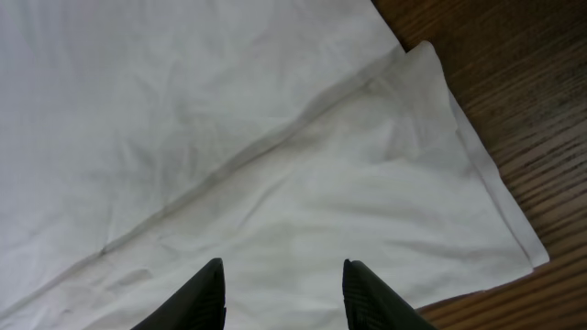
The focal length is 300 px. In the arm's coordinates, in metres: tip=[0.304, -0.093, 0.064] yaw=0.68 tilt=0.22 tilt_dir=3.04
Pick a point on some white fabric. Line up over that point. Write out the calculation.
White fabric: at (158, 90)
Spot straight below the gripper: (312, 189)
Offset right in the picture ≈ -0.089 m
Offset up in the picture ≈ 0.054 m
Picture right, in the arm's axes = (cos(yaw), sin(yaw)) = (cos(0.68), sin(0.68)) = (0.778, 0.629)
Picture up, in the arm's axes = (-sin(yaw), cos(yaw)) = (-0.629, 0.778)
Move = offset right × picture right + offset up × picture up = -0.089 × (0.778, 0.629) + 0.054 × (-0.629, 0.778) = (-0.103, -0.014) m
Goal = tip + move = (0.304, -0.093) + (-0.103, -0.014) = (0.201, -0.107) m
Distance to move = √((-0.103)² + (-0.014)²) = 0.104 m
Lined up already (within 0.02 m)? 0.104 ≥ 0.02, so no
